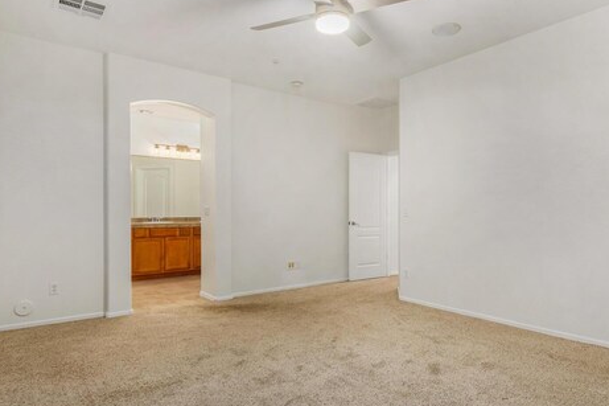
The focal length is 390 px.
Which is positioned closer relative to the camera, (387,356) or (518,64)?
(387,356)

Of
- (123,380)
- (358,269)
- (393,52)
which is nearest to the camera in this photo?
(123,380)

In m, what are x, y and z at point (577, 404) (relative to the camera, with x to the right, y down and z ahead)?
(1.63, 1.20, 2.17)

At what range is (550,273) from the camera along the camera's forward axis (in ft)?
11.3

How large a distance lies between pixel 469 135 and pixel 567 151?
1064 millimetres

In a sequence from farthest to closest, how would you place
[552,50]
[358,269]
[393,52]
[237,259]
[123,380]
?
1. [358,269]
2. [237,259]
3. [393,52]
4. [552,50]
5. [123,380]

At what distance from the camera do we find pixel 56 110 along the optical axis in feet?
14.4

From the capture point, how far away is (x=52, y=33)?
4125 millimetres

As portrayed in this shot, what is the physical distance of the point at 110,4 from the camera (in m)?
3.50

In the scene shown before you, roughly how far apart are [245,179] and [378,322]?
2.66 meters

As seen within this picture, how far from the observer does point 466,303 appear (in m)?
4.20

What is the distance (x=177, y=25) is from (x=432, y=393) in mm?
3724

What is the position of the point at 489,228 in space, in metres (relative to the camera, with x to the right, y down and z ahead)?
(1.97, 0.27, 3.98)

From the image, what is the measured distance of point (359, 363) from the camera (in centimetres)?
293

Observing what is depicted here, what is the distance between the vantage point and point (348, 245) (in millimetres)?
6404

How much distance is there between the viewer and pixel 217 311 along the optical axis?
4654 mm

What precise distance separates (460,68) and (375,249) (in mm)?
3307

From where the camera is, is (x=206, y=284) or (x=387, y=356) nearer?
(x=387, y=356)

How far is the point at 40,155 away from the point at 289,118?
3033 mm

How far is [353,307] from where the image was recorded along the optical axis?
4.65 m

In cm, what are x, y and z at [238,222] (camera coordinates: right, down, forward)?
(-86, 27, 544)

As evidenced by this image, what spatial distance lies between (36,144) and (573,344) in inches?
213
